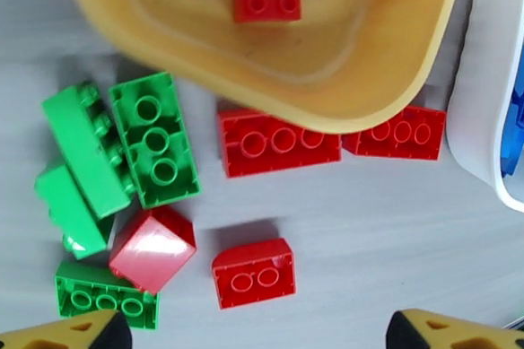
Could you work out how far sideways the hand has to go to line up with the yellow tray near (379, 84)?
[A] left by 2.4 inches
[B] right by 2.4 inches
B
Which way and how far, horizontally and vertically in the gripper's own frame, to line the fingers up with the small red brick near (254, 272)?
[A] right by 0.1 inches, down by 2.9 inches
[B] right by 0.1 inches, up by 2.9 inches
A
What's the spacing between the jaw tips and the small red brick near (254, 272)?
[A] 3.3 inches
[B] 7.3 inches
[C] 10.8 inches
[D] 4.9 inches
D
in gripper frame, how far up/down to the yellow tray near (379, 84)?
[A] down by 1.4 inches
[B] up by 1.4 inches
B
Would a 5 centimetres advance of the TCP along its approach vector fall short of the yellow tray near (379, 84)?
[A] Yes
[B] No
A
